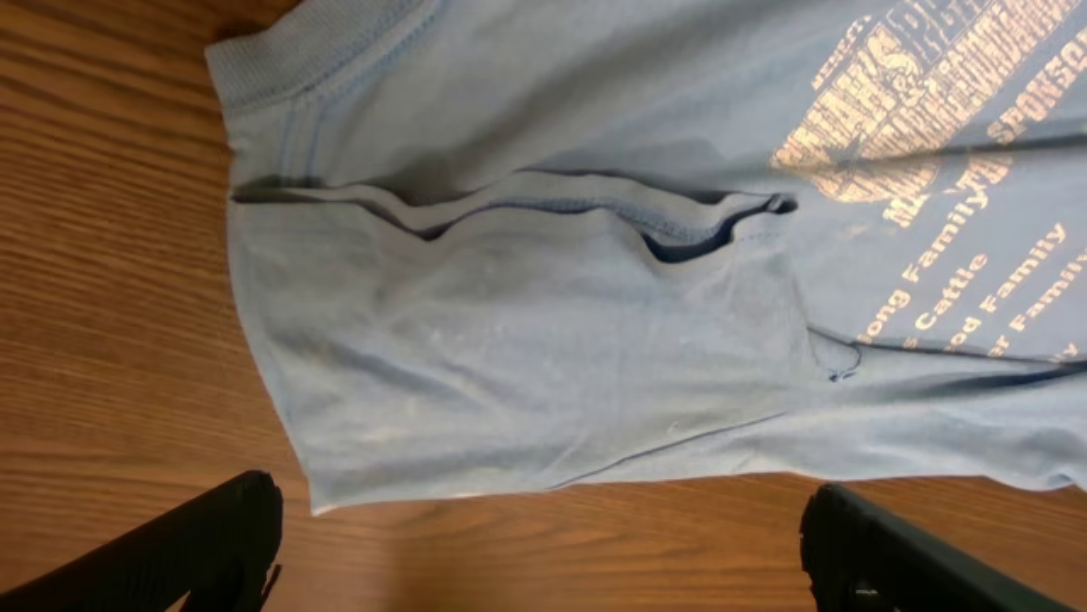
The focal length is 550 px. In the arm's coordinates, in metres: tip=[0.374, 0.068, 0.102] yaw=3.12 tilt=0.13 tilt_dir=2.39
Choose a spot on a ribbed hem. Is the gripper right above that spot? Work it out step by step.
Ribbed hem: at (269, 65)
Where the gripper would land: (514, 241)
Gap right in the picture ≈ -0.068 m
Gap up in the picture ≈ 0.057 m
Picture right, in the arm's axes = (cos(yaw), sin(yaw)) = (cos(3.12), sin(3.12)) = (-1.000, 0.022)
Picture up, in the arm's axes = (-sin(yaw), cos(yaw)) = (-0.022, -1.000)
Move = gap right × picture right + gap up × picture up = -0.068 × (-1.000, 0.022) + 0.057 × (-0.022, -1.000) = (0.067, -0.058) m
Target = tip + move = (0.374, 0.068) + (0.067, -0.058) = (0.441, 0.010) m
Length of the move = √(0.067² + (-0.058)²) = 0.089 m
Lined up (within 0.02 m)? 0.089 ≥ 0.02, so no
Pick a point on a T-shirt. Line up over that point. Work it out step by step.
T-shirt: at (654, 238)
Where the gripper would land: (514, 241)
Gap right in the picture ≈ 0.049 m
Gap up in the picture ≈ -0.001 m
Picture right, in the arm's axes = (cos(yaw), sin(yaw)) = (cos(3.12), sin(3.12)) = (-1.000, 0.022)
Picture up, in the arm's axes = (-sin(yaw), cos(yaw)) = (-0.022, -1.000)
Move = gap right × picture right + gap up × picture up = 0.049 × (-1.000, 0.022) + (-0.001) × (-0.022, -1.000) = (-0.049, 0.002) m
Target = tip + move = (0.374, 0.068) + (-0.049, 0.002) = (0.325, 0.070) m
Length of the move = √((-0.049)² + 0.002²) = 0.049 m
Lined up to begin with (within 0.02 m)? 0.049 ≥ 0.02, so no
